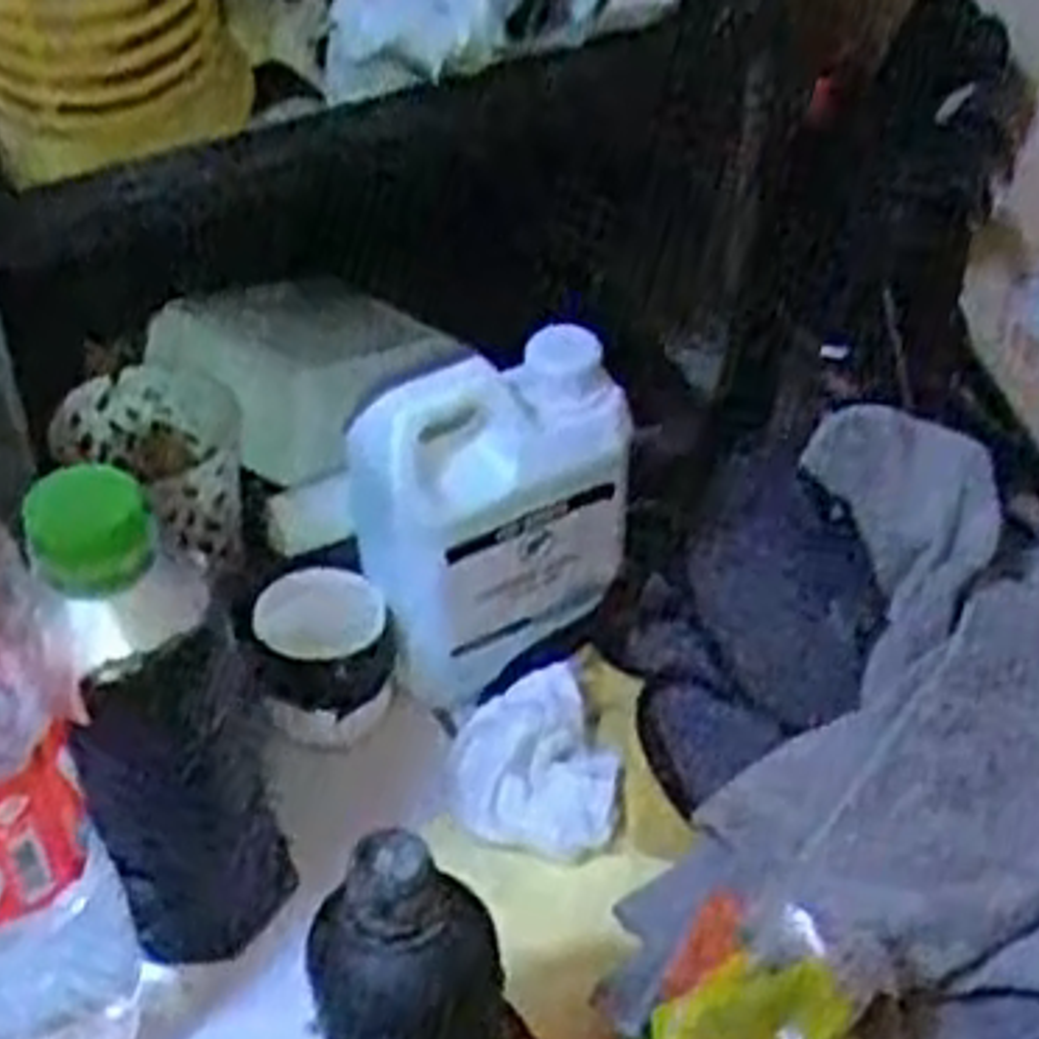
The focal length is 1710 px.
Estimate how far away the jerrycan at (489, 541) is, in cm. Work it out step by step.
Endpoints: (472, 354), (472, 705)
Real size ≈ 16.8 cm
Apparent size = 705 - 354 = 351 px
Distance = focal length * real size / apparent size = 1710 * 16.8 / 351 = 81.8 cm
